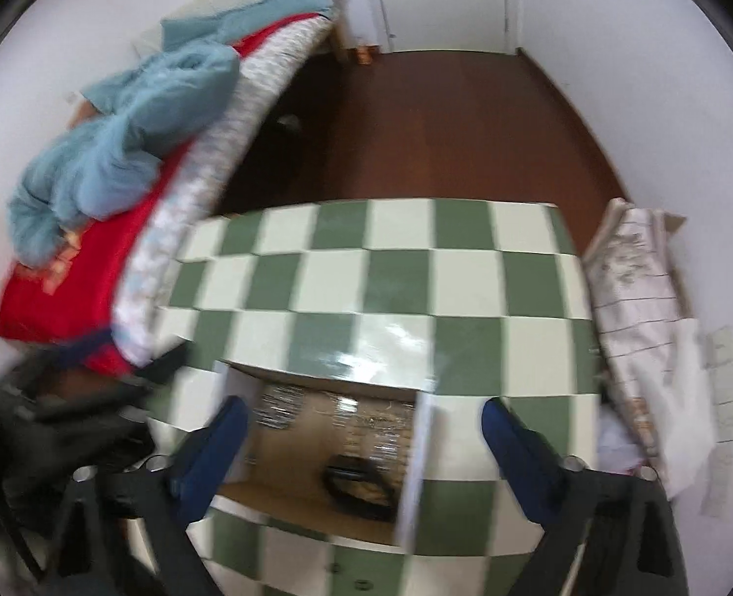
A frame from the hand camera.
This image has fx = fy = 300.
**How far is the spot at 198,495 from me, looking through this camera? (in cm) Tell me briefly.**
Relative to the camera, the spot at 198,495 sits at a depth of 6.4 centimeters.

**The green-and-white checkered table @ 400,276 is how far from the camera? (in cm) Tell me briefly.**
Measured from the camera, the green-and-white checkered table @ 400,276 is 32.9 centimeters away.

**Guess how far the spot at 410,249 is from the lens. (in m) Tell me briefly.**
The distance between the lens and the spot at 410,249 is 0.341 meters.

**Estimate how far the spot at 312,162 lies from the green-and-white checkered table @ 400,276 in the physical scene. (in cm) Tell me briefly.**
The 3D distance between the green-and-white checkered table @ 400,276 and the spot at 312,162 comes to 100.2 centimeters.

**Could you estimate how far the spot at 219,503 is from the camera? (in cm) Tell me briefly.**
In camera coordinates, the spot at 219,503 has a depth of 25.2 centimeters.

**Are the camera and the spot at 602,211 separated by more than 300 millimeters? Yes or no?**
yes

